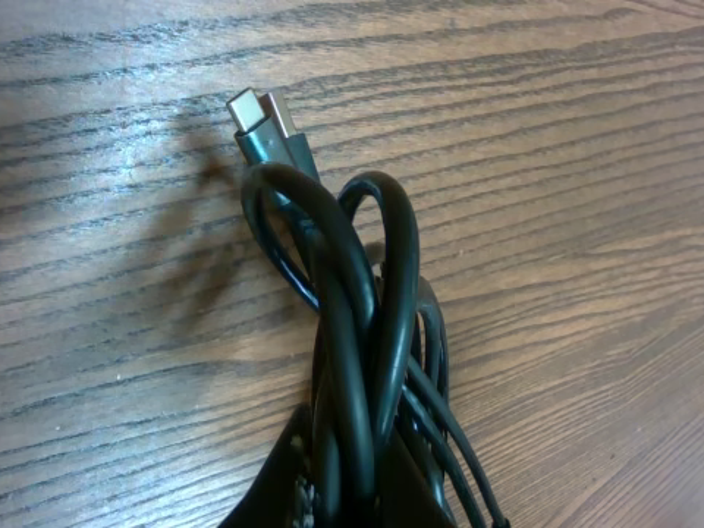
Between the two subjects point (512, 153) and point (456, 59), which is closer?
point (456, 59)

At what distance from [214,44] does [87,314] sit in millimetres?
82

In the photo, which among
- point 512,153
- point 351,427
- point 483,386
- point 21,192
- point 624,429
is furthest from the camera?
point 624,429

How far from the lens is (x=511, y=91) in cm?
19.8

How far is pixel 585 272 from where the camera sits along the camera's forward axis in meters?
0.256

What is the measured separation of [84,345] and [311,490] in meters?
0.086

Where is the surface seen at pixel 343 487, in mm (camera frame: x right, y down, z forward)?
(-1, 36, 76)

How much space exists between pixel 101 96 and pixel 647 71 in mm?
262

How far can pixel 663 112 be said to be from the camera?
0.878ft

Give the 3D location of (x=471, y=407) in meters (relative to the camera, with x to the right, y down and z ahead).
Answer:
(0.057, 0.068, 0.225)

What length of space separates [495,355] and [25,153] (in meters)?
0.198

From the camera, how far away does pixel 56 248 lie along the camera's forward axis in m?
0.121

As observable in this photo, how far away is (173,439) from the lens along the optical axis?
14.7cm

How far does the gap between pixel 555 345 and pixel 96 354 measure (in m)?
0.217

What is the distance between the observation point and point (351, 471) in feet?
0.248

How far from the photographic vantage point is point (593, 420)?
0.293 metres

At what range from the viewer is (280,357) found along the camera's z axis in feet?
0.534

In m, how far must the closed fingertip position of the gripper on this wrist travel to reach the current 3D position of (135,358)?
0.074

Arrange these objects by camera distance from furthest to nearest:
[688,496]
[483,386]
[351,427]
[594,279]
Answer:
[688,496] → [594,279] → [483,386] → [351,427]

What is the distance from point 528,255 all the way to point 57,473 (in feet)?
0.658

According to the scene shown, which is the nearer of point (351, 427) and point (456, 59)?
point (351, 427)

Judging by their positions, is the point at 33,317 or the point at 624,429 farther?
the point at 624,429

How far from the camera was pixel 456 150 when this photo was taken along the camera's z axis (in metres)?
0.188

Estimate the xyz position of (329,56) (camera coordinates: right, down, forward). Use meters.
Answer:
(-0.007, -0.066, 0.151)

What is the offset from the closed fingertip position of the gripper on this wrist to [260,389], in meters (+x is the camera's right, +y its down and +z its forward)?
(-0.030, 0.008, 0.066)

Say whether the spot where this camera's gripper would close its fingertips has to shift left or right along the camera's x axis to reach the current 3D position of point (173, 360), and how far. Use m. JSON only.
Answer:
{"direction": "left", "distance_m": 0.052}

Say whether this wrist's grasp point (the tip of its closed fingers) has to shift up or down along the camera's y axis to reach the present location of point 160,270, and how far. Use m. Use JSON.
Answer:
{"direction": "up", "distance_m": 0.032}
